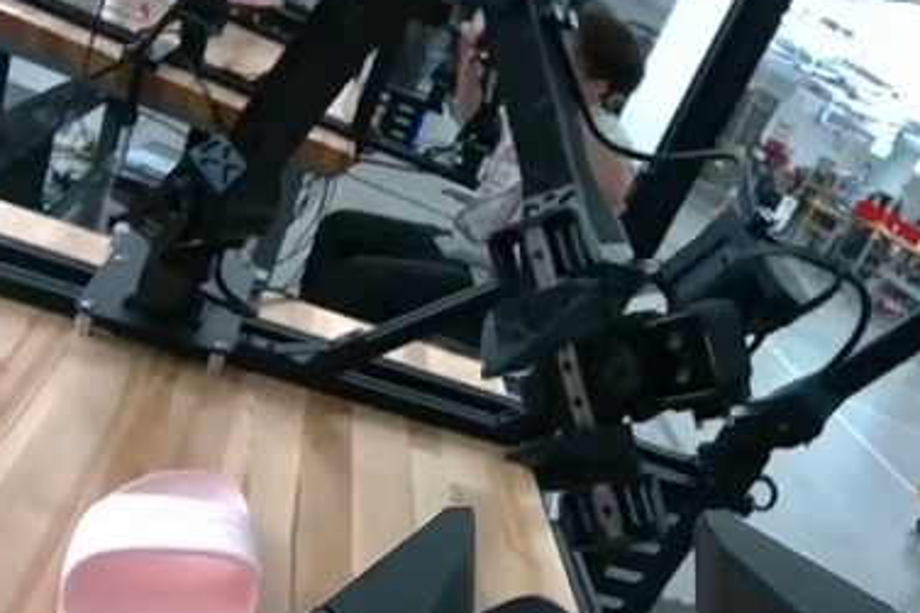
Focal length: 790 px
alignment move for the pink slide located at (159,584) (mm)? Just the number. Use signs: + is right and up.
-213, -182
